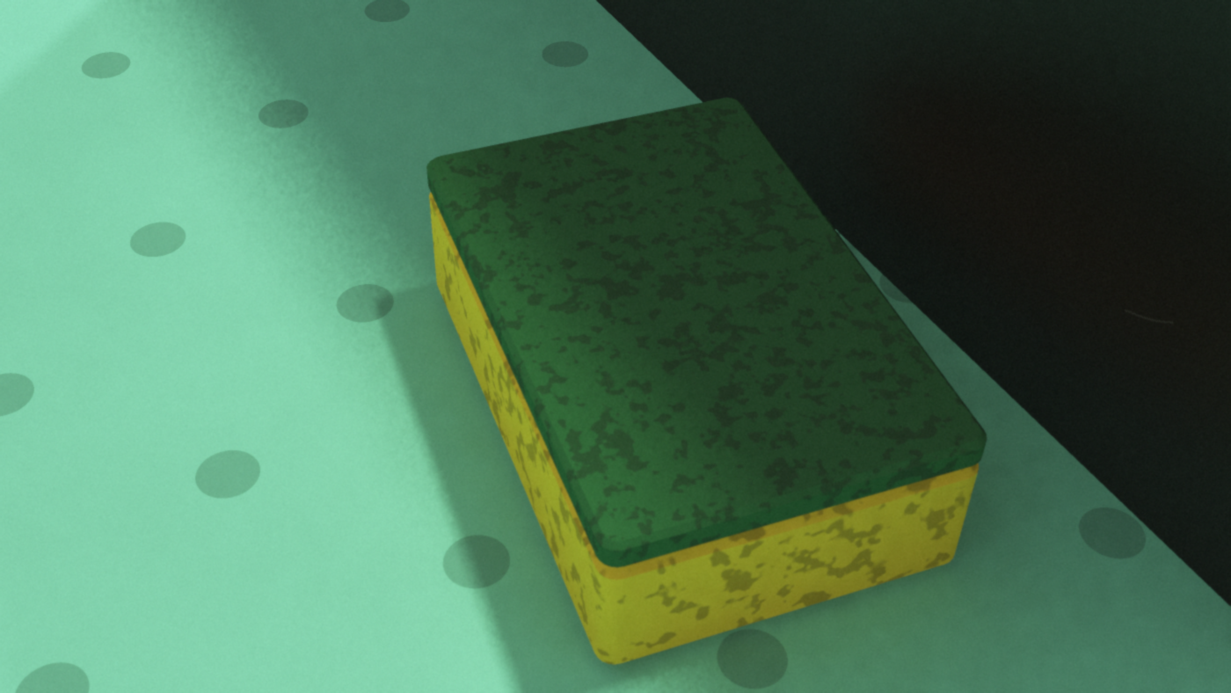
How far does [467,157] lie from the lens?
0.939 feet

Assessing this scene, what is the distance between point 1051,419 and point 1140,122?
0.220 ft

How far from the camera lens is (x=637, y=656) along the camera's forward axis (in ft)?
0.79

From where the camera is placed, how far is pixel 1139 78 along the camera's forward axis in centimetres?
23.0

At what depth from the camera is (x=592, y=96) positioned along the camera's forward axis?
358 mm

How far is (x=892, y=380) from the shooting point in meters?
0.24

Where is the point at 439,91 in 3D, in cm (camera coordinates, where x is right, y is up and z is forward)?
(-4.2, 6.2, 35.9)

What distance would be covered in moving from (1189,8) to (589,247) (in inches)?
4.19

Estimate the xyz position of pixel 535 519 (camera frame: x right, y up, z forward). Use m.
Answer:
(-0.014, -0.031, 0.264)

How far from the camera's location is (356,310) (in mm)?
302

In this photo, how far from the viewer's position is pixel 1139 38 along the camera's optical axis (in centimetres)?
22.7

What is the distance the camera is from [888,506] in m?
0.24

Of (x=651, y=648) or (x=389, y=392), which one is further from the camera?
(x=389, y=392)

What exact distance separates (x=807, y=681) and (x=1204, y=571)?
0.240 ft

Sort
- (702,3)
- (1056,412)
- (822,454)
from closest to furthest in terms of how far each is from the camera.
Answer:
(822,454), (1056,412), (702,3)

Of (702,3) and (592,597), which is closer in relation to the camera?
(592,597)

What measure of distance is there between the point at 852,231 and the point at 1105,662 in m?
0.11
